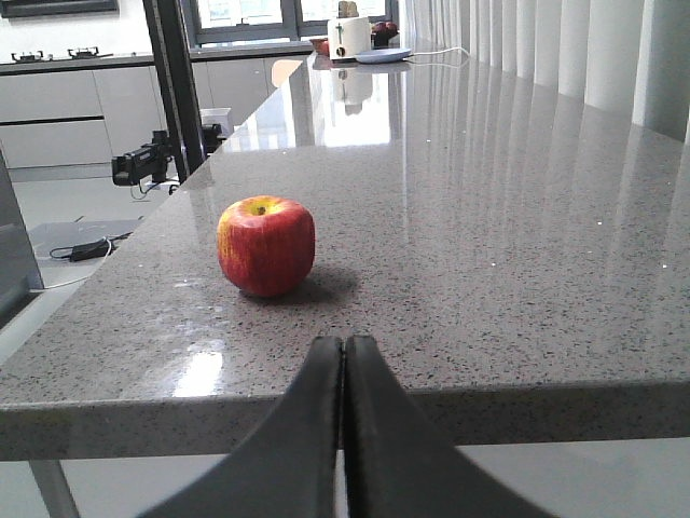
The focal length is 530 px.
[request] Give me the width of the apple at (266, 244), please. I need it in m.
[reply] approx. 0.069 m
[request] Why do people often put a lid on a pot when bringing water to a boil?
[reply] A lid traps heat and steam, so the water boils faster and uses less energy.
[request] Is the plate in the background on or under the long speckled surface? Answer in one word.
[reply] On
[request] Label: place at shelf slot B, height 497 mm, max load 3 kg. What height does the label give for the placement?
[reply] 497 mm
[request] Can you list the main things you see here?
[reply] I see a red apple on a speckled grey countertop, dark gripper fingers, a toaster-like white appliance, a plate and some cables.
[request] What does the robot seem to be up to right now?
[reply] It seems to be approaching a piece of fruit on the counter, perhaps to pick it up.
